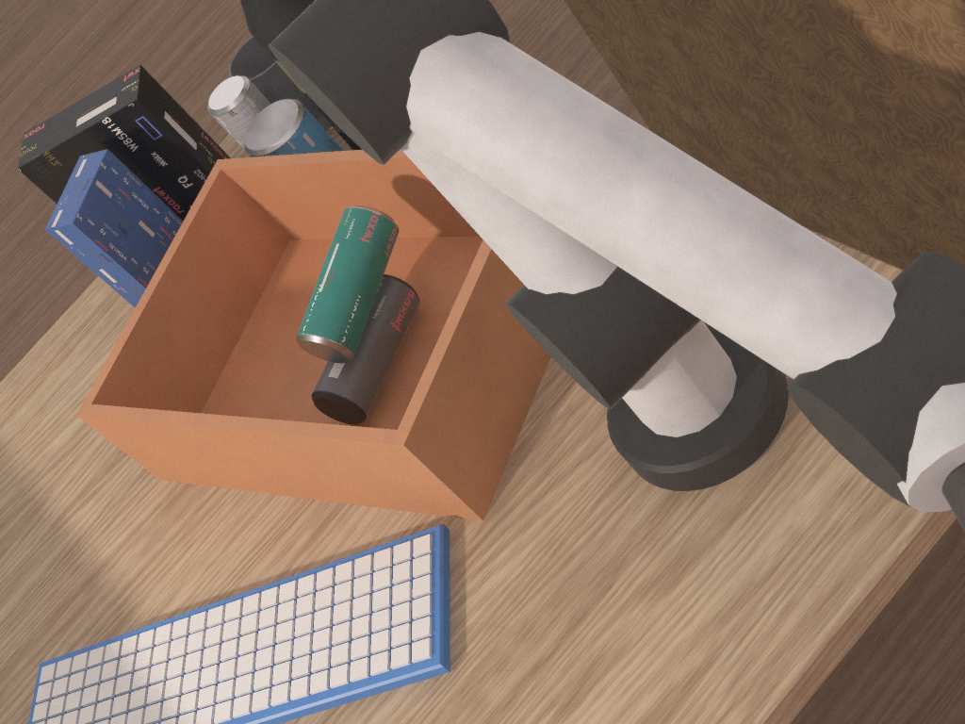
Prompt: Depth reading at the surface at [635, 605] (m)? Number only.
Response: 1.12

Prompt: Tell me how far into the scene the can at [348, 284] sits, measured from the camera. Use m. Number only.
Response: 1.33

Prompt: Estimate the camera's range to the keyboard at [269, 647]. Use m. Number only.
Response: 1.26

